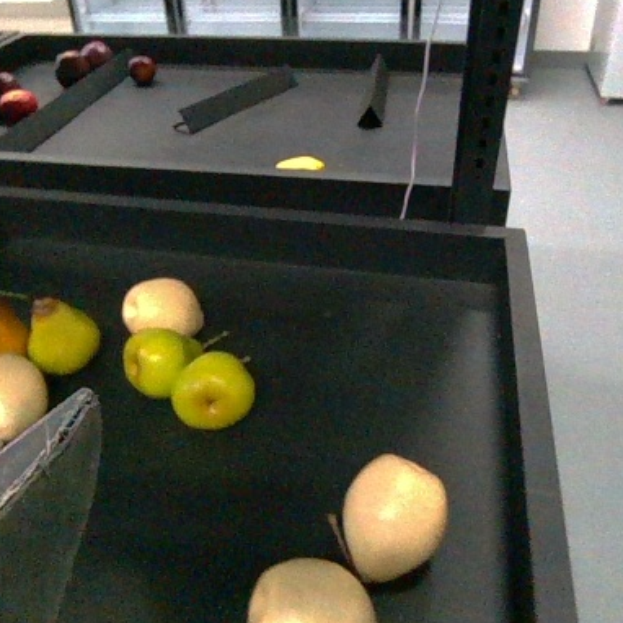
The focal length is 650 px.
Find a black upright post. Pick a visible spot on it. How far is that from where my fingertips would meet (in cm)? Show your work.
Where the fingertips would meet: pixel (364, 418), depth ≈ 10.0 cm
Black upright post: pixel (483, 36), depth ≈ 72.9 cm
Ahead = object depth − fingertip depth = 72.9 − 10.0 = 62.9 cm
Right of the fingertips ≈ 18.4 cm
Down from the fingertips ≈ -28.8 cm
Straight-line distance = √(ahead² + right² + down²) = √(62.9² + 18.4² + (-28.8)²) = 71.6 cm
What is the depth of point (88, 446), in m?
0.095
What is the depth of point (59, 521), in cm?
8.5
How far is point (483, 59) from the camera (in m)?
0.747
